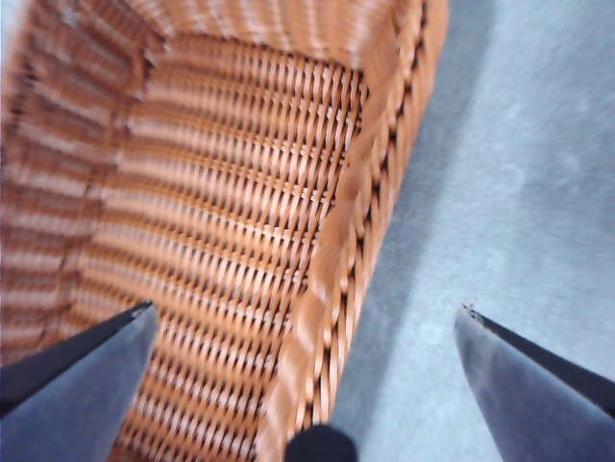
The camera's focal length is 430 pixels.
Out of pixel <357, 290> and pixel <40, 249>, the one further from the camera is pixel <40, 249>.
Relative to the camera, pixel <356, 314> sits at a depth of 15.9 cm.
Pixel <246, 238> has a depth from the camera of 22.5 cm.
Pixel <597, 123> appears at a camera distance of 19.9 cm.
